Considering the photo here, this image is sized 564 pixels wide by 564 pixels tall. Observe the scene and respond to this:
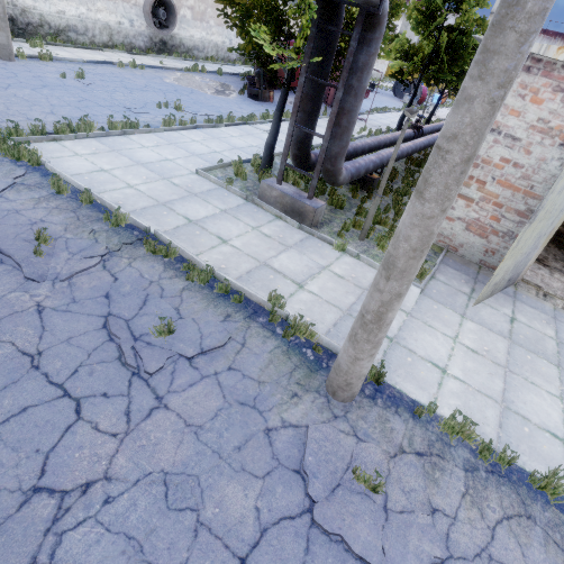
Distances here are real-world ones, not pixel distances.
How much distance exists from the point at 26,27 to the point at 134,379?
22345mm

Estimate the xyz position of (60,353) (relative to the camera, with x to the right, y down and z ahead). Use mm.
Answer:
(-2811, 894, 4925)

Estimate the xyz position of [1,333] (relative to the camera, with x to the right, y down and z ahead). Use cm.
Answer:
(-357, 64, 500)

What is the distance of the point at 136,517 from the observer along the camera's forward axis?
3683 mm

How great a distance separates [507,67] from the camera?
263cm

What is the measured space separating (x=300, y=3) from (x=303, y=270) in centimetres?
545

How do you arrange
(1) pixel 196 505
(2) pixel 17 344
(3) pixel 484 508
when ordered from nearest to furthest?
(1) pixel 196 505
(3) pixel 484 508
(2) pixel 17 344

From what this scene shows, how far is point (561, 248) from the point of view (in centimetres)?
1204

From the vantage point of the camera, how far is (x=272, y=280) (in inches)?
280

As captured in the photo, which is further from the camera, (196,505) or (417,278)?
(417,278)

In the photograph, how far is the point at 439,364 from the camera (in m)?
6.18

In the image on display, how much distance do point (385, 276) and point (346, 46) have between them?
8.15 metres

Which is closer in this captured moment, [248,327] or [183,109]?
[248,327]

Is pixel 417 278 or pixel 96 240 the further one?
pixel 417 278

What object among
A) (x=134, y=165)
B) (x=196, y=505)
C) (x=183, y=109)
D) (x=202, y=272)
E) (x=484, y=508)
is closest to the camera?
(x=196, y=505)

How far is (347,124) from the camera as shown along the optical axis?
8.28 m

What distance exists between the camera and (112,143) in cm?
1073

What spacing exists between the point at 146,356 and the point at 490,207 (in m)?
8.80

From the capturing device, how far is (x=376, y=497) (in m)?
4.21

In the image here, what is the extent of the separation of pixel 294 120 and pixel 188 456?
7364 millimetres

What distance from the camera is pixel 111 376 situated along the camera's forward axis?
480 centimetres

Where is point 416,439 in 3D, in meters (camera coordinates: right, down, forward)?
(1.86, 2.16, 4.91)

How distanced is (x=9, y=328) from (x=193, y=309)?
92.0 inches
